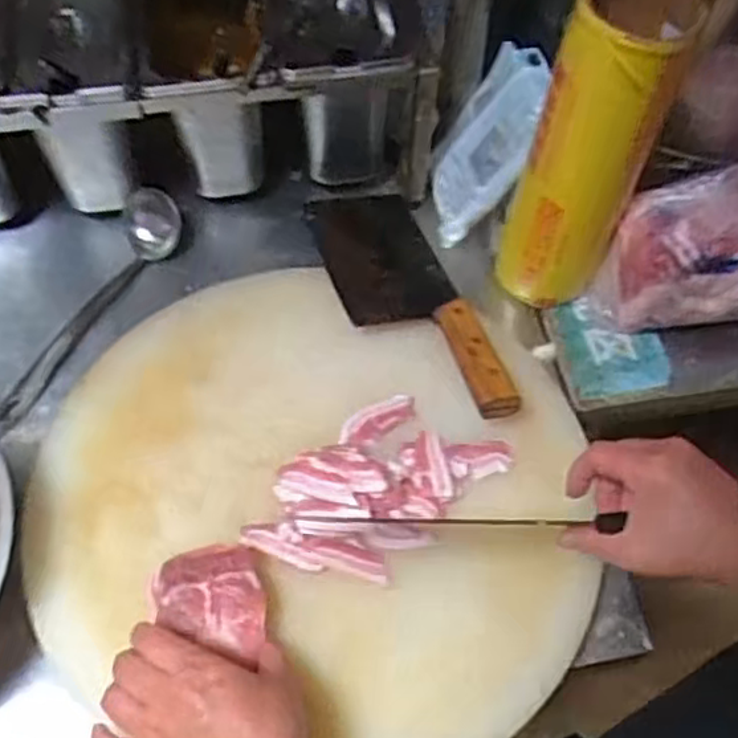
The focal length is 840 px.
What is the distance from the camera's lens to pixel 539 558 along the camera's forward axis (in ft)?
1.892

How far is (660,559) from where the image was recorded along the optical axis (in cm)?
47.9

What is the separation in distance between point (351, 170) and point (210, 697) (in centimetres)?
50.5

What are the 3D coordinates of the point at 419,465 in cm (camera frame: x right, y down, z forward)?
(3.8, 7.2, 62.6)

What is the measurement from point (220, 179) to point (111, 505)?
32.1 cm

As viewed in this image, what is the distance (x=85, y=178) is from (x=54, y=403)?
20.4cm

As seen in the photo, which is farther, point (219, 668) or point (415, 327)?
point (415, 327)

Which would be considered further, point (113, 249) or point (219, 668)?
point (113, 249)

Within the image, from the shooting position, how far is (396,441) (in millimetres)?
643

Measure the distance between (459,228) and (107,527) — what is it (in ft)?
1.315

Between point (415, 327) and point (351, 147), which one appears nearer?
point (415, 327)

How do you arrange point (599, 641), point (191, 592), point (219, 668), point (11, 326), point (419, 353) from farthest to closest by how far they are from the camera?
point (11, 326)
point (419, 353)
point (599, 641)
point (191, 592)
point (219, 668)

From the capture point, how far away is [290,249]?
0.817 meters

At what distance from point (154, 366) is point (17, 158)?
21.5 centimetres

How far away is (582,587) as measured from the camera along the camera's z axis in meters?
0.571

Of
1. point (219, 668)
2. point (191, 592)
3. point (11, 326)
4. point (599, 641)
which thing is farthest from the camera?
point (11, 326)

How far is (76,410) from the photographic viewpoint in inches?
25.22

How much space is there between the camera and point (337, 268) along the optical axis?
72.4 cm

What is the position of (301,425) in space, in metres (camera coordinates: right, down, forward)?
(-0.052, 0.044, 0.650)

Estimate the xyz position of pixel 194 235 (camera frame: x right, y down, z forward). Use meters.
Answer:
(-0.161, -0.123, 0.781)

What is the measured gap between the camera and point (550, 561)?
1.890 feet

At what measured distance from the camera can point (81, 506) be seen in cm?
61.0

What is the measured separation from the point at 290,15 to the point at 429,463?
40.0 centimetres
